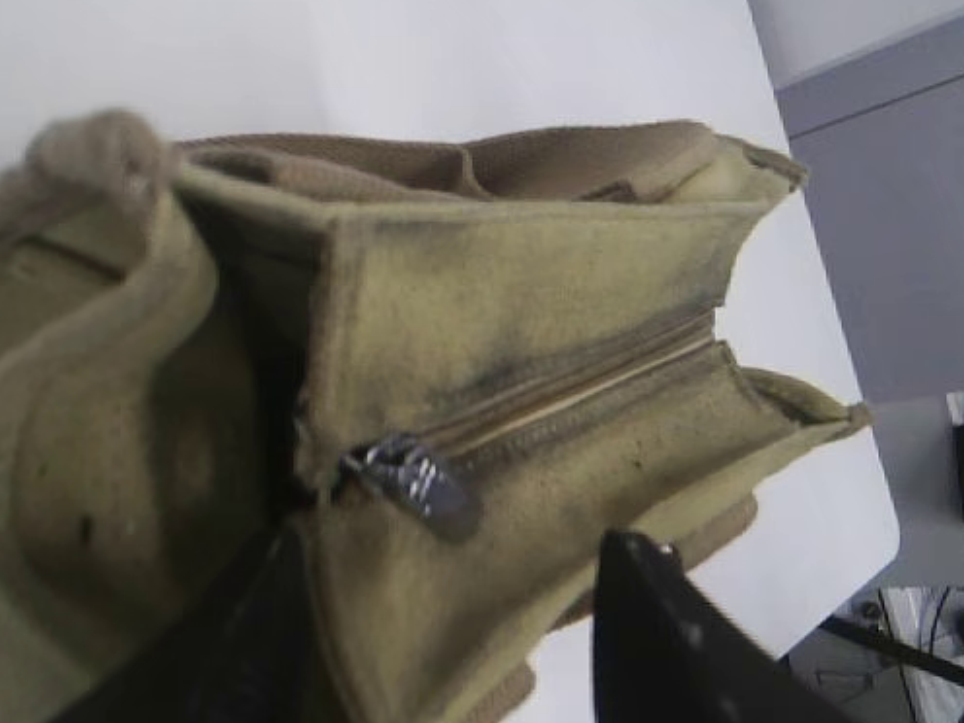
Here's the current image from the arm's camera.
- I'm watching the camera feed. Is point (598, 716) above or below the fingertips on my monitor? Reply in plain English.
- In the frame, point (598, 716) is below the fingertips.
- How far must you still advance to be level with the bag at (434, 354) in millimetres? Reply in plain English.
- The bag at (434, 354) is 28 millimetres ahead.
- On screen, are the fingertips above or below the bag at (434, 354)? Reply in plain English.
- In the frame, the fingertips are below the bag at (434, 354).
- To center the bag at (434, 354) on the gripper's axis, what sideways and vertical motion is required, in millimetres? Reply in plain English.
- Go 2 millimetres to the left and 22 millimetres up.
